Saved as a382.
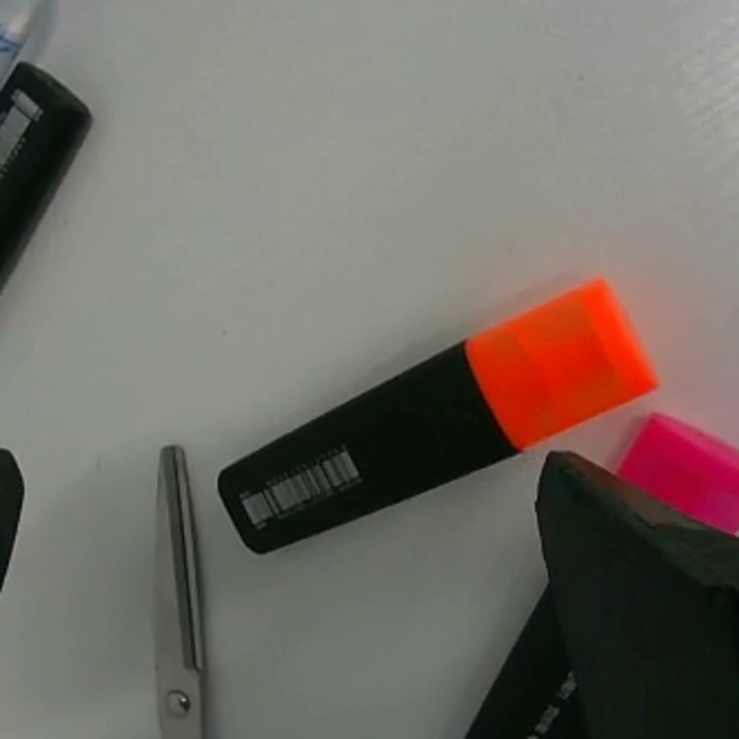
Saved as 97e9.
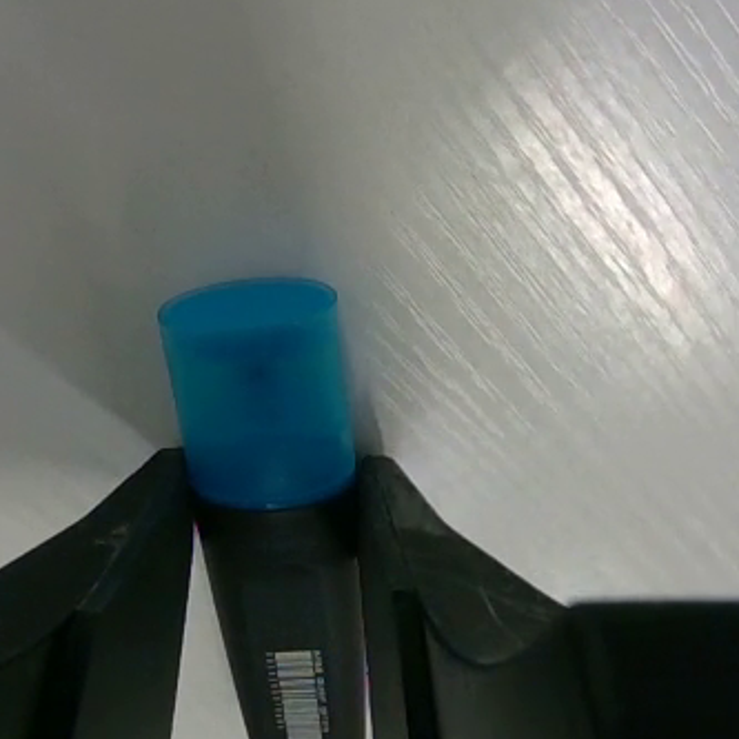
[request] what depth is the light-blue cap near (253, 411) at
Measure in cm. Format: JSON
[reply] {"value_cm": 12}
